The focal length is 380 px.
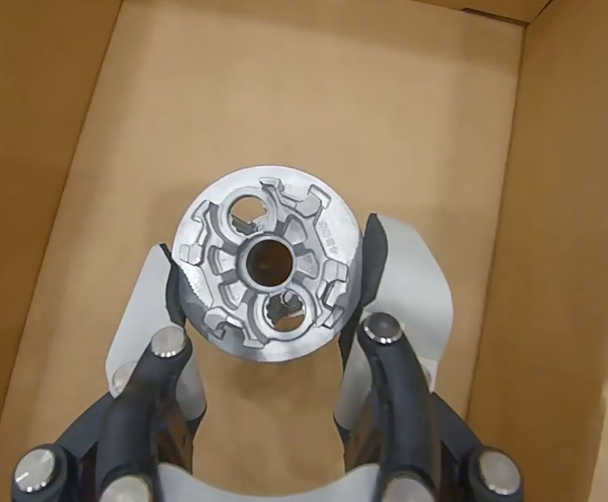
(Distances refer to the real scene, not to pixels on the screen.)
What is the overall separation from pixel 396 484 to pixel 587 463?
92 millimetres

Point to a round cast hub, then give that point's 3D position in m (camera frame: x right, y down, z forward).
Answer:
(222, 271), at (-0.024, 0.007, 0.109)

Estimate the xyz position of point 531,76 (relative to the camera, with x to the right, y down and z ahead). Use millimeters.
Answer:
(109, -82, 176)

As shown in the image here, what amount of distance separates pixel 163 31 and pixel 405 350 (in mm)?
190

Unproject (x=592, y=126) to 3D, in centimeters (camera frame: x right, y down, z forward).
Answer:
(10.7, -4.5, 13.7)

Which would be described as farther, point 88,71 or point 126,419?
point 88,71

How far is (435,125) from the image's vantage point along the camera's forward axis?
0.596ft

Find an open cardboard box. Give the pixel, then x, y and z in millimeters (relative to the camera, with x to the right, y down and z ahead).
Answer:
(303, 88), at (-1, -79, 182)

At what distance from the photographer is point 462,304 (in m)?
0.173

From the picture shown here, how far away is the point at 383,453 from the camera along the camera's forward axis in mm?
67

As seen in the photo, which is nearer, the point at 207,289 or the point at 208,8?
the point at 207,289

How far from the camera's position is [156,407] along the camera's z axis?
0.240 ft

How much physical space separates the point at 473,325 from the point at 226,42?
180 millimetres

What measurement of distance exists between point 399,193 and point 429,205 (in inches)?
0.58

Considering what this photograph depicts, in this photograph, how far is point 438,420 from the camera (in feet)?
0.248

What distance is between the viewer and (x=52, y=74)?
0.493ft

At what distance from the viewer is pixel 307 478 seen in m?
0.174

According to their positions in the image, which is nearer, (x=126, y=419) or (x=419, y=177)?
(x=126, y=419)

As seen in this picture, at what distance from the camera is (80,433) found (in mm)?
75
